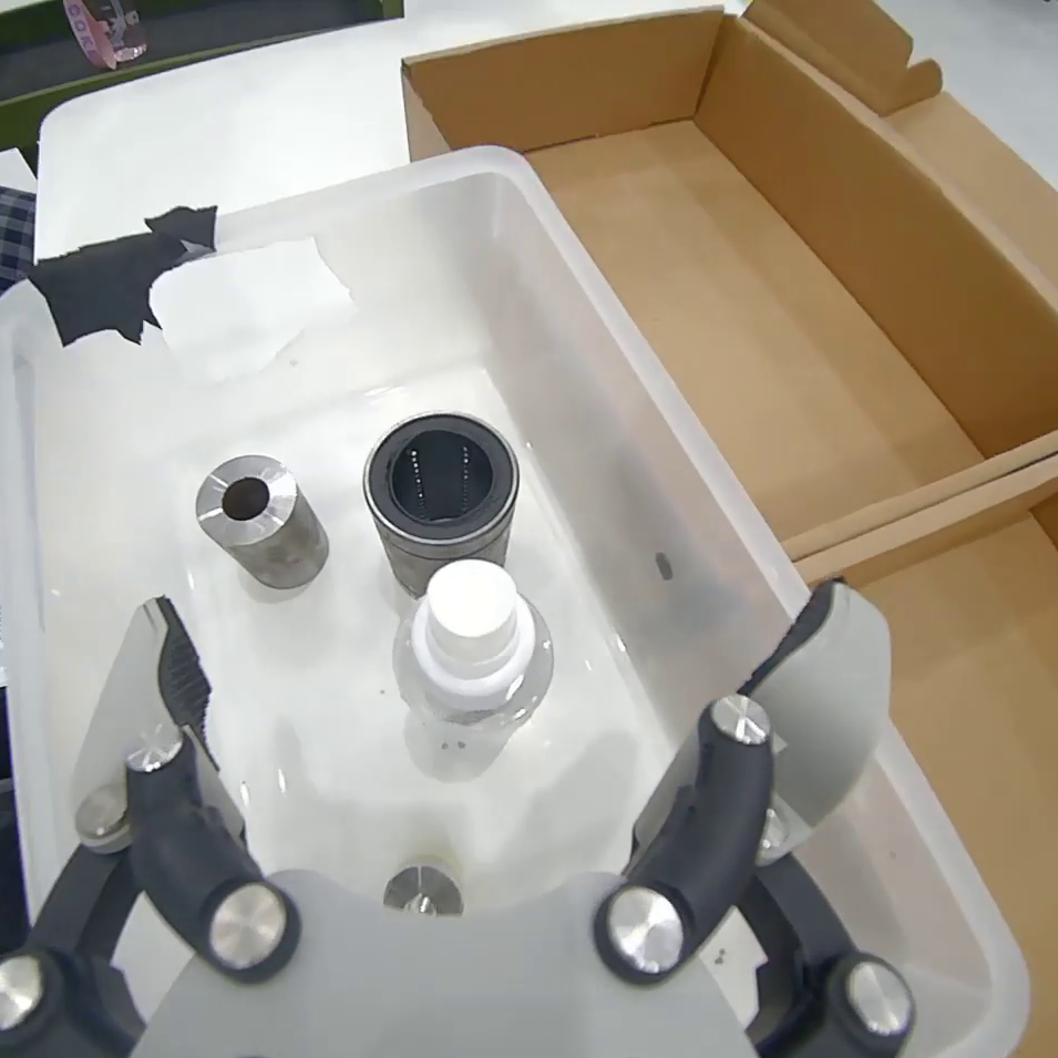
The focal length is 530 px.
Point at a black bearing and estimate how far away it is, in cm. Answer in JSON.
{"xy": [441, 499], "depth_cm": 20.1}
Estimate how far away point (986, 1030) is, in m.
0.096
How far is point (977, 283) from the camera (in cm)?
22.7
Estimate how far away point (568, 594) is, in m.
0.228
